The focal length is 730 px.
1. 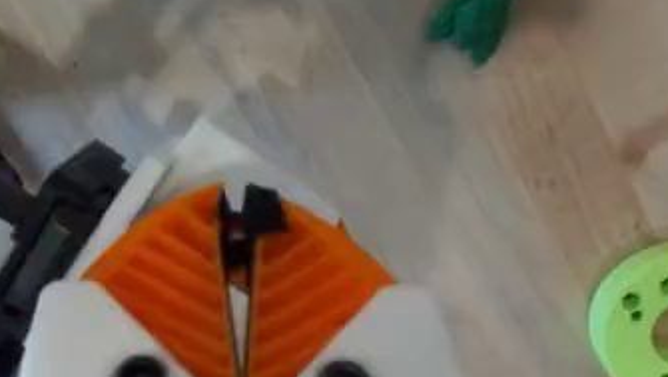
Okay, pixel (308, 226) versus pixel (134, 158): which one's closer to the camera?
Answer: pixel (308, 226)
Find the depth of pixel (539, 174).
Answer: 40.8 centimetres
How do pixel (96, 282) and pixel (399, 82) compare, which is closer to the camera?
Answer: pixel (96, 282)
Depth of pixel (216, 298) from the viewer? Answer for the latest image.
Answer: 15.6 centimetres
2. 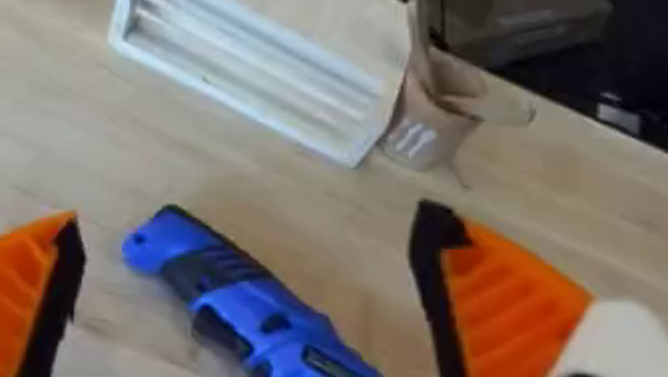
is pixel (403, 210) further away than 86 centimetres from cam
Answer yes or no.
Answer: no
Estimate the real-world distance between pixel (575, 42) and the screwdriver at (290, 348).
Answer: 224.6 centimetres
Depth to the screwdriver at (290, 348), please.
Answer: 37.9 centimetres
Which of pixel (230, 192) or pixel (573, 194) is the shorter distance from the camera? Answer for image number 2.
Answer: pixel (230, 192)
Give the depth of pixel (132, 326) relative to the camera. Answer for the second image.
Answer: 39.3 centimetres
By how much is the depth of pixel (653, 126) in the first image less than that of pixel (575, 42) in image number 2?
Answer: 201.7 centimetres
